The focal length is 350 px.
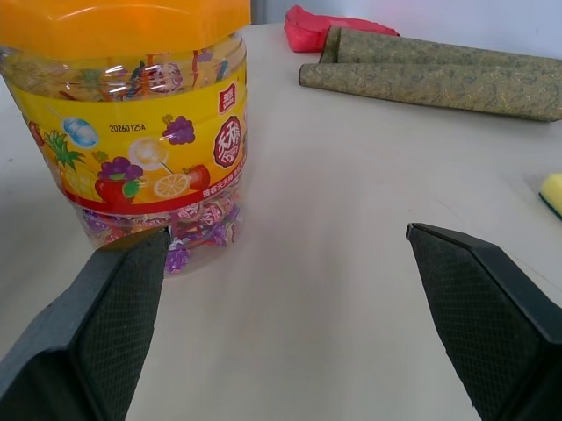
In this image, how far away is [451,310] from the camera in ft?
0.260

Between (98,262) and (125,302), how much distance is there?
0.033 ft

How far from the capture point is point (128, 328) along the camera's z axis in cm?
7.1

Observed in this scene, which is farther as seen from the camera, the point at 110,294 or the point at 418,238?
the point at 418,238

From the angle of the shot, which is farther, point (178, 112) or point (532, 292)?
point (178, 112)

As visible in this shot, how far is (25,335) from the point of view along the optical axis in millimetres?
57

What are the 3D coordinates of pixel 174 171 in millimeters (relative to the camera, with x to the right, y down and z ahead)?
(-55, -20, 190)

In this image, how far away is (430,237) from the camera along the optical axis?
91mm

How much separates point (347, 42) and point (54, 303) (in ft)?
1.789

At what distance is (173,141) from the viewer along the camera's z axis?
0.178 m

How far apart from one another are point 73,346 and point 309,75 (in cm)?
49.1

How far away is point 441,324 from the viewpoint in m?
0.084

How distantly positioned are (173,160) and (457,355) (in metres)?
0.155

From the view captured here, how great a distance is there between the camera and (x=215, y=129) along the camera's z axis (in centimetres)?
18.8

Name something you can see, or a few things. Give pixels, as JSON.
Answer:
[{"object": "yellow label band", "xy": [150, 149]}]

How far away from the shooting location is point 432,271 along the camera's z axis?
90mm

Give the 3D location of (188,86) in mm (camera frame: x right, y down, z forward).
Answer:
(-41, -57, 163)

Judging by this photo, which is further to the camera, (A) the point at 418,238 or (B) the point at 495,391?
(A) the point at 418,238
